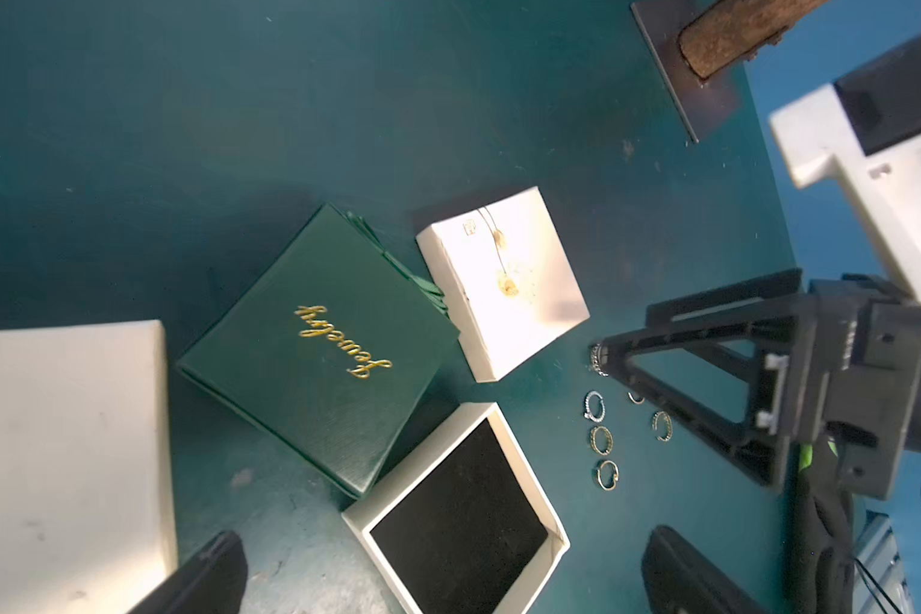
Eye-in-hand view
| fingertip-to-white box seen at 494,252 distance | 153 mm |
